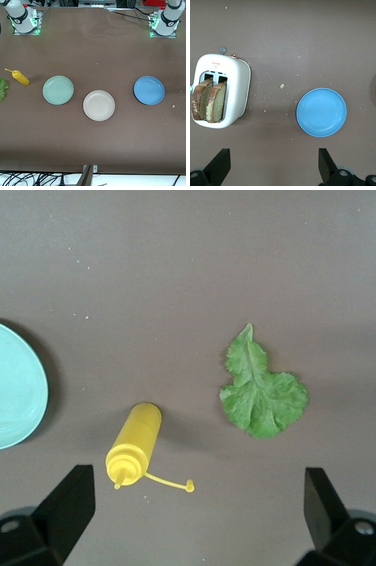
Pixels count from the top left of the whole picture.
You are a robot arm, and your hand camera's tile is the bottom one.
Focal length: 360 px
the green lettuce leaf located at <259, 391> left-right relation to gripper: Right
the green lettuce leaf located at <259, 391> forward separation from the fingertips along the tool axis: 0.353 m
